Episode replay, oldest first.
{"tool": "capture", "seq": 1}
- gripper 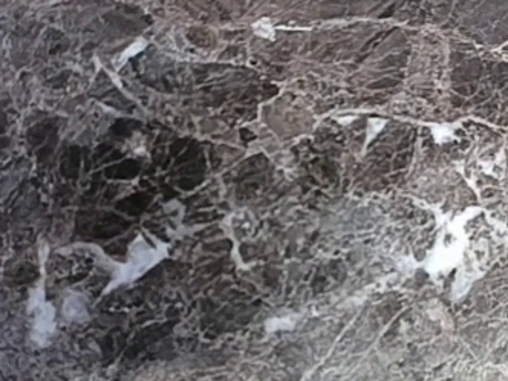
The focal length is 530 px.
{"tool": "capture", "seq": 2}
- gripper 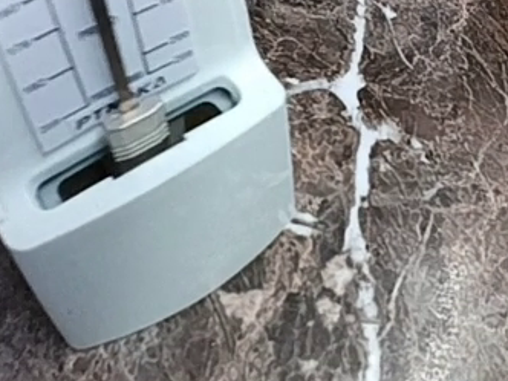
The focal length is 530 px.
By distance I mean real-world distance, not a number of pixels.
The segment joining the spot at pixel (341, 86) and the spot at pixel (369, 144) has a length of 3 cm.
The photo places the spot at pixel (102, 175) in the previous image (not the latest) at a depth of 13 cm.
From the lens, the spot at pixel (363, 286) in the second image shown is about 18 cm away.
